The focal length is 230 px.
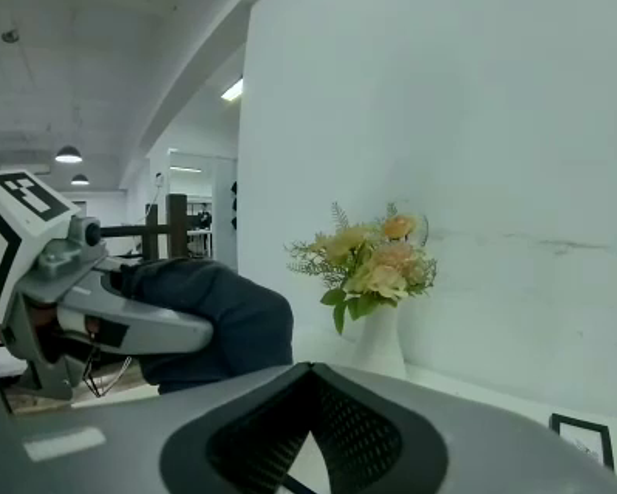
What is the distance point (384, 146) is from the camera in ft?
1.599

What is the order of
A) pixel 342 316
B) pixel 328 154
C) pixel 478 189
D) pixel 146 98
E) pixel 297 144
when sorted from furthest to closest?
pixel 146 98
pixel 297 144
pixel 328 154
pixel 478 189
pixel 342 316

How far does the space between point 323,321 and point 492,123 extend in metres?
0.605

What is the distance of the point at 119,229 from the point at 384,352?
74.63 inches

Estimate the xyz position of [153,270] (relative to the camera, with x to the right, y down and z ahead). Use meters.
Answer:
(-0.114, 0.017, 0.154)

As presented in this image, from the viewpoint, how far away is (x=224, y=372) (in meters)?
0.149

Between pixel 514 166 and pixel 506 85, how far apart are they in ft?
0.510

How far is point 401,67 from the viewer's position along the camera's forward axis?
43.2cm

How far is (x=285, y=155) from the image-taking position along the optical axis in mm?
715

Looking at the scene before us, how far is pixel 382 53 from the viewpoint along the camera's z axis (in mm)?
455

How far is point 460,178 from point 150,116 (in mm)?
2892

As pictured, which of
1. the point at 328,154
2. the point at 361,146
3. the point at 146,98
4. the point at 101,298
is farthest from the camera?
the point at 146,98

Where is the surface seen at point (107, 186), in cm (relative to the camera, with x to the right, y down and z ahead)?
(-379.6, -115.1, 356.5)

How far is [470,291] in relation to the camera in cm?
38.1

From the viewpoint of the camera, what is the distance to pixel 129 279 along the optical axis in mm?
144

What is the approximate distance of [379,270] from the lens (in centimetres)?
27.5

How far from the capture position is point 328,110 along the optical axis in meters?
0.585

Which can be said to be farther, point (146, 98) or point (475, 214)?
point (146, 98)

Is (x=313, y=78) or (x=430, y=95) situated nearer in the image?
(x=430, y=95)

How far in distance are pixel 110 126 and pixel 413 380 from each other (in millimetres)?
4870

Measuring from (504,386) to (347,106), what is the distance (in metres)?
0.715

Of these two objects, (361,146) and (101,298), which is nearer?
(101,298)

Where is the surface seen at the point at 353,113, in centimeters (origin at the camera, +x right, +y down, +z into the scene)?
(11.1, -33.2, 53.3)
